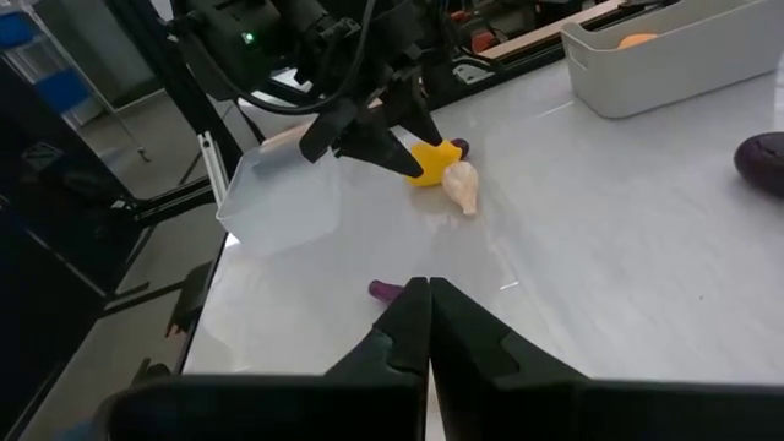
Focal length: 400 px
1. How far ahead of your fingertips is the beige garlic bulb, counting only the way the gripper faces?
I'd say 12 inches.
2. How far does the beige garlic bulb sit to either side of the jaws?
2 inches to the right.
